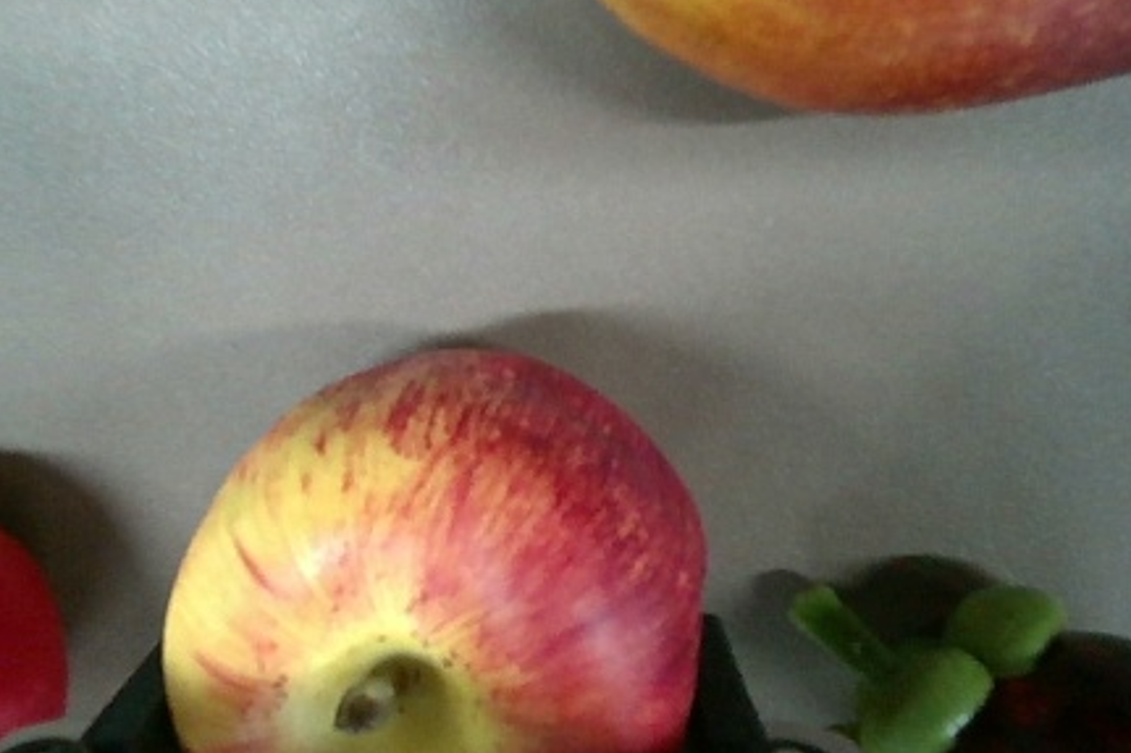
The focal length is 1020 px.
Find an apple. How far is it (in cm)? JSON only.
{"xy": [434, 625], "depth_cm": 11.9}
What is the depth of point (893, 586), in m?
0.176
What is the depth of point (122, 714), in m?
0.125
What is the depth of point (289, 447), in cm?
13.1
